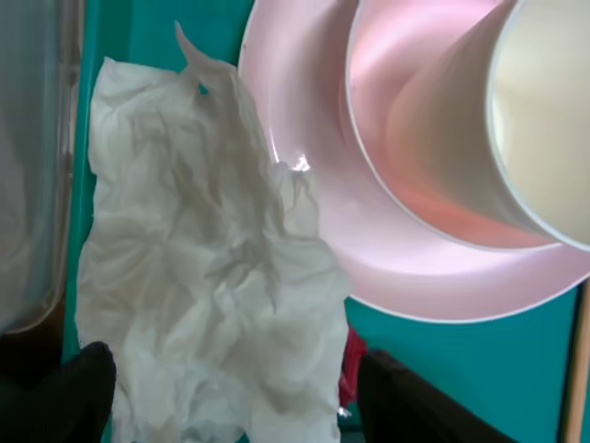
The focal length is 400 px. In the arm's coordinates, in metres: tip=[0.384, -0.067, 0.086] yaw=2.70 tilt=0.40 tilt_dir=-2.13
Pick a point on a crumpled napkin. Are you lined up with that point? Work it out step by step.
Crumpled napkin: pixel (212, 246)
Going straight down, the gripper lands at: (230, 313)
Offset right in the image ≈ -0.006 m
Offset up in the image ≈ 0.023 m
Image right, in the arm's axes = (cos(yaw), sin(yaw)) = (cos(2.70), sin(2.70)) = (-0.904, 0.427)
Image up, in the arm's axes = (-sin(yaw), cos(yaw)) = (-0.427, -0.904)
Move = offset right × image right + offset up × image up = -0.006 × (-0.904, 0.427) + 0.023 × (-0.427, -0.904) = (-0.004, -0.023) m
New position = tip + move = (0.384, -0.067) + (-0.004, -0.023) = (0.380, -0.090) m
Length of the move = √((-0.004)² + (-0.023)²) = 0.023 m
Lined up (within 0.02 m)? 0.023 ≥ 0.02, so no
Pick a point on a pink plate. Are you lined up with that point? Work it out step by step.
Pink plate: pixel (385, 252)
Going straight down, the gripper lands at: (230, 313)
Offset right in the image ≈ 0.071 m
Offset up in the image ≈ 0.015 m
Image right, in the arm's axes = (cos(yaw), sin(yaw)) = (cos(2.70), sin(2.70)) = (-0.904, 0.427)
Image up, in the arm's axes = (-sin(yaw), cos(yaw)) = (-0.427, -0.904)
Move = offset right × image right + offset up × image up = 0.071 × (-0.904, 0.427) + 0.015 × (-0.427, -0.904) = (-0.071, 0.017) m
New position = tip + move = (0.384, -0.067) + (-0.071, 0.017) = (0.313, -0.050) m
Length of the move = √((-0.071)² + 0.017²) = 0.073 m
Lined up (within 0.02 m)? 0.073 ≥ 0.02, so no
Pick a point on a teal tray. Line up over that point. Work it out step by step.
Teal tray: pixel (532, 382)
Going straight down, the gripper lands at: (230, 313)
Offset right in the image ≈ 0.153 m
Offset up in the image ≈ -0.050 m
Image right, in the arm's axes = (cos(yaw), sin(yaw)) = (cos(2.70), sin(2.70)) = (-0.904, 0.427)
Image up, in the arm's axes = (-sin(yaw), cos(yaw)) = (-0.427, -0.904)
Move = offset right × image right + offset up × image up = 0.153 × (-0.904, 0.427) + (-0.050) × (-0.427, -0.904) = (-0.117, 0.111) m
New position = tip + move = (0.384, -0.067) + (-0.117, 0.111) = (0.267, 0.044) m
Length of the move = √((-0.117)² + 0.111²) = 0.161 m
Lined up before moving (within 0.02 m)? 0.161 ≥ 0.02, so no
